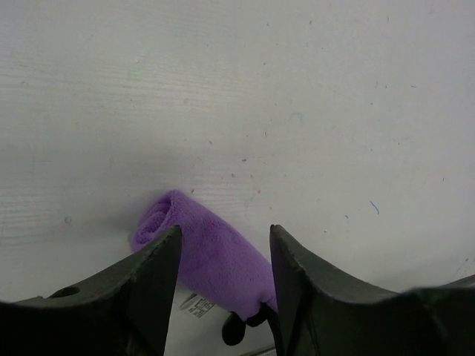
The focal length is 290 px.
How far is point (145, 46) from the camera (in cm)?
19.2
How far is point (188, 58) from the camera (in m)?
0.207
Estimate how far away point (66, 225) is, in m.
0.188
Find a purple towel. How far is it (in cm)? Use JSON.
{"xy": [221, 267], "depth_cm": 19.4}
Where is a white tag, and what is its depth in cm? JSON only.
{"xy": [197, 305], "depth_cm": 24.3}
